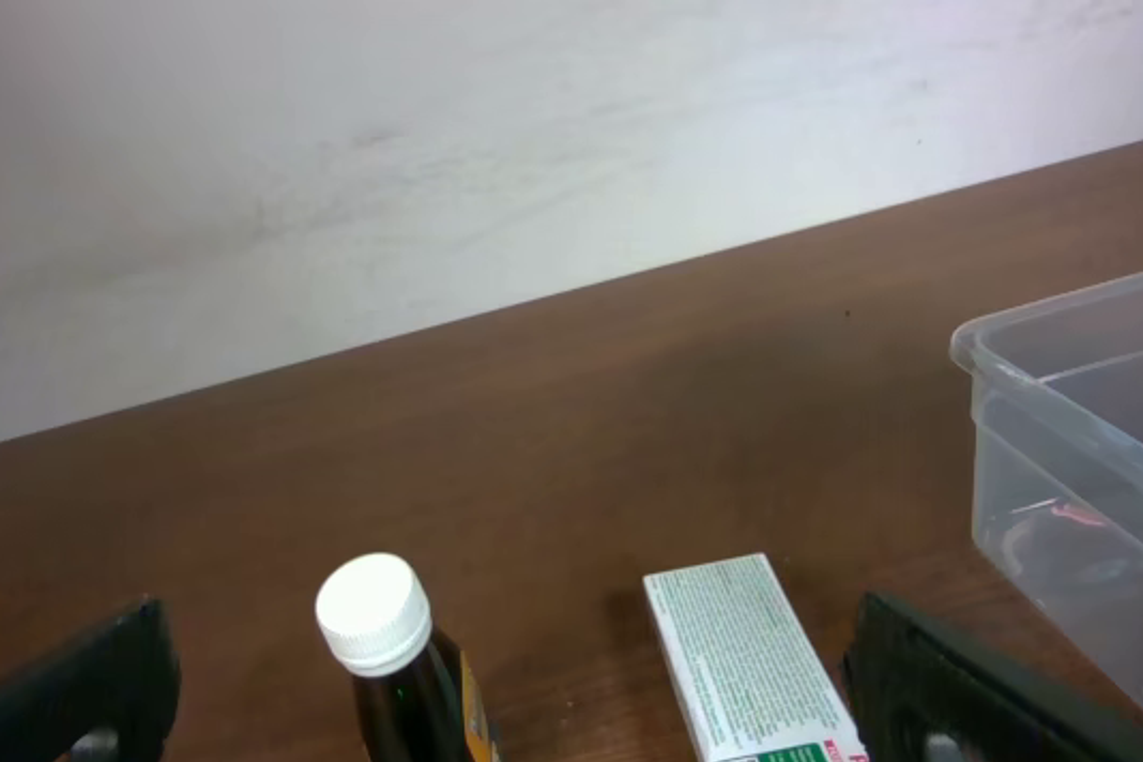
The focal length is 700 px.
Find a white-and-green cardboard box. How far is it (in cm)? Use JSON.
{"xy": [765, 713], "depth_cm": 22.9}
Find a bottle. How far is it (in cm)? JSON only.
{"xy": [418, 703], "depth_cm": 18.4}
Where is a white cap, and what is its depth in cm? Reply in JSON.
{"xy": [371, 600], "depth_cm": 17.3}
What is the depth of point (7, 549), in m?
0.491
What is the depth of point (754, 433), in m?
0.402
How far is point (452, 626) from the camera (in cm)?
33.1
